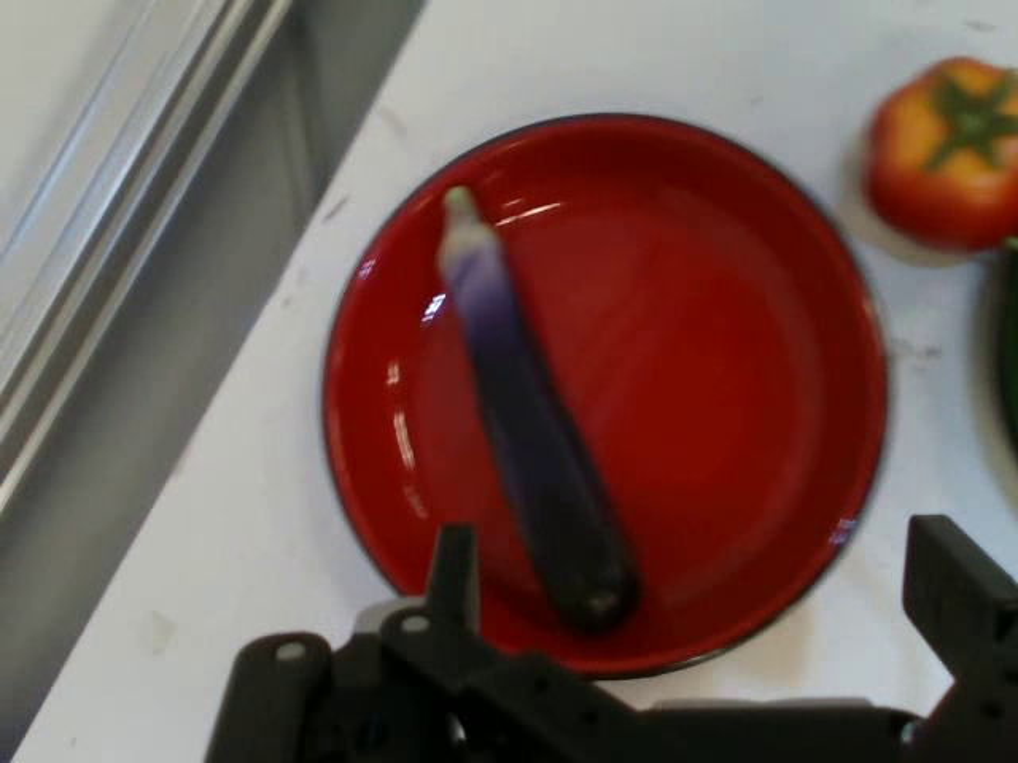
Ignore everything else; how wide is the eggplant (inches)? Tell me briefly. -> Something like 1.4 inches.
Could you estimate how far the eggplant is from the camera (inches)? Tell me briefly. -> Depth: 16.0 inches.
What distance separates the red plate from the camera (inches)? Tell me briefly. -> Approximately 16.5 inches.
